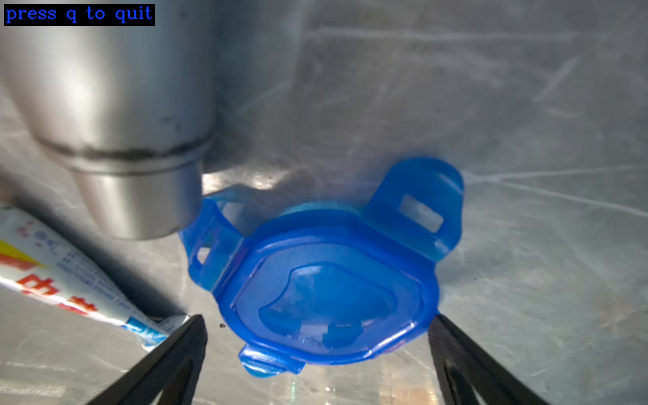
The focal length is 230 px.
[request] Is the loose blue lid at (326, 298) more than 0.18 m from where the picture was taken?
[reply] no
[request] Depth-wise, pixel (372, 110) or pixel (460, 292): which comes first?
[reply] pixel (372, 110)
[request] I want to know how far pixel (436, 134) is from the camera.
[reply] 0.067 m
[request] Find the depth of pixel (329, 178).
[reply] 0.075 m
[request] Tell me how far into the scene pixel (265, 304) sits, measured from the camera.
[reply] 0.094 m
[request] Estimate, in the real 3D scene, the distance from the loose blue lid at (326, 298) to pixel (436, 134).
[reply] 0.069 m
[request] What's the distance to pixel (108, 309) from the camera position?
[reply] 0.094 m
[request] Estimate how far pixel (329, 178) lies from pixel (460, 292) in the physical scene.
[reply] 0.086 m
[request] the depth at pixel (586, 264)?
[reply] 0.096 m
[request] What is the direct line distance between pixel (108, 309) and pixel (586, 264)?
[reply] 0.201 m
